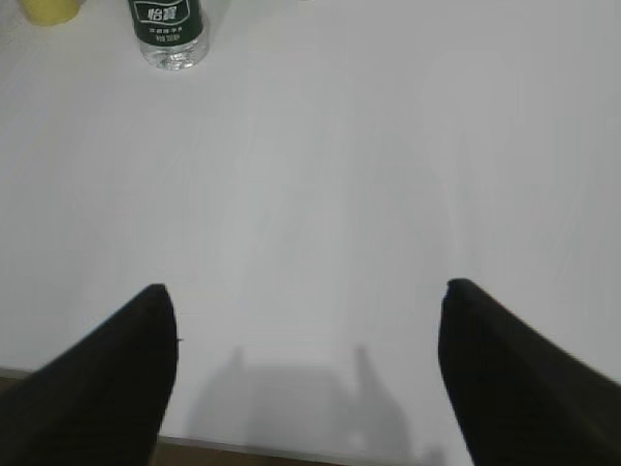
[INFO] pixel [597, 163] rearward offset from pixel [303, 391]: 0.094 m
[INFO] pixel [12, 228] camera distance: 0.337 m
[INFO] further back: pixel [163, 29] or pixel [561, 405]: pixel [163, 29]
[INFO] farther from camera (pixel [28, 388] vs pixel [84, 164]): pixel [84, 164]
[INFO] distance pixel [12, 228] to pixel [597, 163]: 0.410 m
